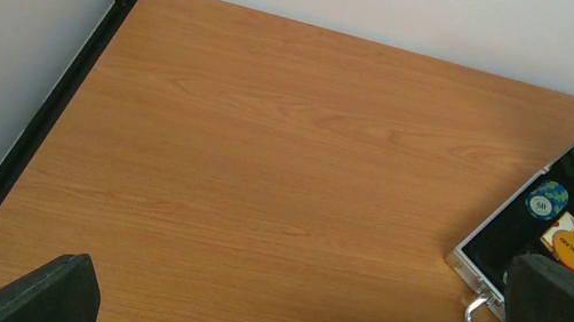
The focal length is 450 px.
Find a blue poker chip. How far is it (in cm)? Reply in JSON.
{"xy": [548, 199], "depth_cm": 57.7}
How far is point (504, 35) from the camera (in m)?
0.721
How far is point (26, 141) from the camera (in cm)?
56.1
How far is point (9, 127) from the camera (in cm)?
54.0
